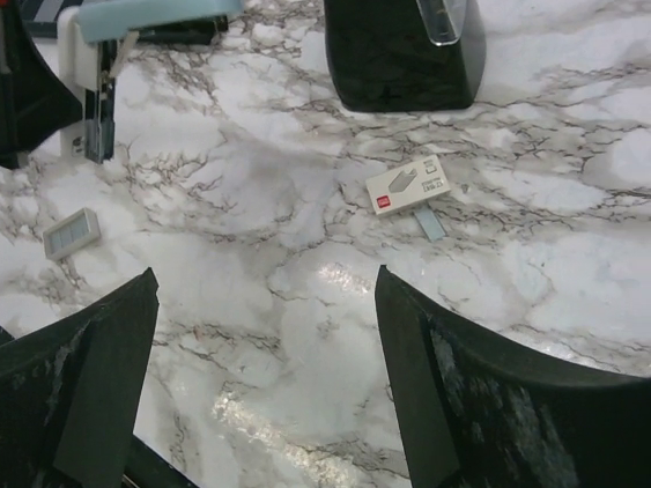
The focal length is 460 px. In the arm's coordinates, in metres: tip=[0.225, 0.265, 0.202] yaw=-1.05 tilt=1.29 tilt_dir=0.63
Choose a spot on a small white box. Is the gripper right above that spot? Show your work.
Small white box: pixel (415, 183)
Where the gripper would land: (371, 355)
Error right in the image: about 0.045 m
Error up in the image: about 0.115 m
Image right, in the arm's axes = (cos(yaw), sin(yaw)) = (cos(-1.05), sin(-1.05)) = (0.498, -0.867)
Image up, in the arm's axes = (-sin(yaw), cos(yaw)) = (0.867, 0.498)
Move = error right * image right + error up * image up = 0.045 * (0.498, -0.867) + 0.115 * (0.867, 0.498) = (0.122, 0.018) m
Goal = tip + move = (0.225, 0.265) + (0.122, 0.018) = (0.347, 0.283) m
Distance to move = sqrt(0.122^2 + 0.018^2) = 0.123 m
Lined up (within 0.02 m)? 0.123 >= 0.02, so no
